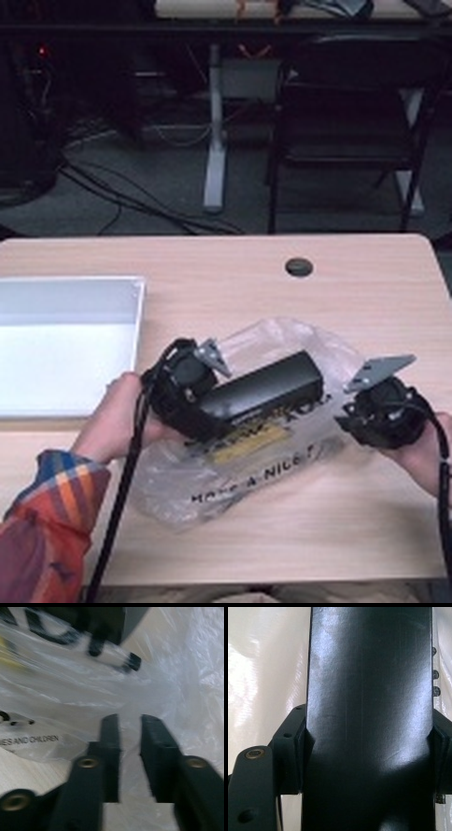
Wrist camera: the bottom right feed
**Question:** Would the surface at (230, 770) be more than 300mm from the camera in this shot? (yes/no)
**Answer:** No.

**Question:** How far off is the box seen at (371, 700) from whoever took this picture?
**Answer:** 87mm.

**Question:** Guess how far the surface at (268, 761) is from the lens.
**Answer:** 70mm.

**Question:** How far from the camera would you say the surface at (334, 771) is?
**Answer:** 83mm.

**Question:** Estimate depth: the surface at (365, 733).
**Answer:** 85mm.

